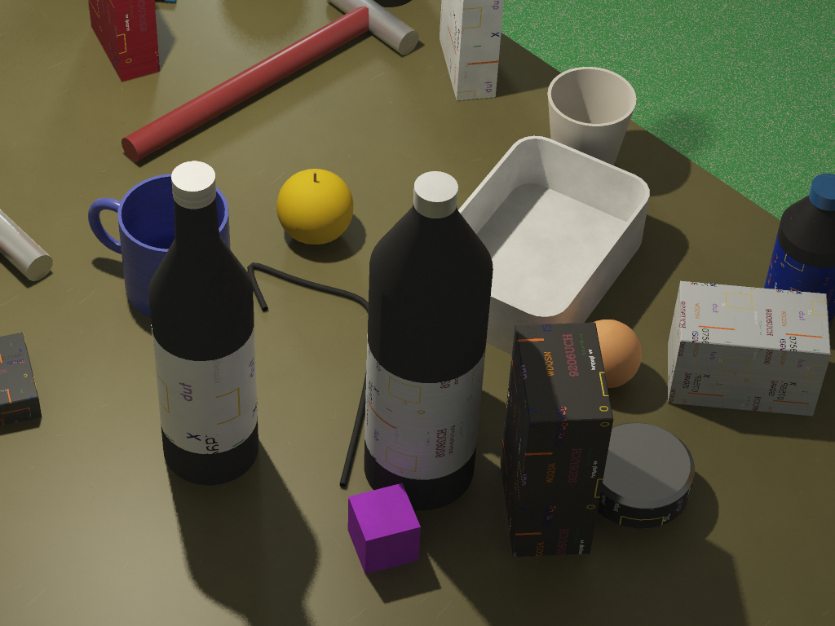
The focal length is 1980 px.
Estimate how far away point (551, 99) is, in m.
1.76
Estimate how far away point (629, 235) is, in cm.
170.5
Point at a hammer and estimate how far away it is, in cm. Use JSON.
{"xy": [273, 72], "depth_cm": 186.2}
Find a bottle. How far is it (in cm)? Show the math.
Pixel: (204, 341)
Opposite edges: (152, 327), (253, 319)
Size in the image = √((253 − 152)² + (327 − 319)²) = 101 px
Real size ≈ 7.4 cm
Distance = focal length × real size ÷ size in the image = 1980 × 7.4 ÷ 101 = 145.1 cm
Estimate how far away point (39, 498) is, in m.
1.55
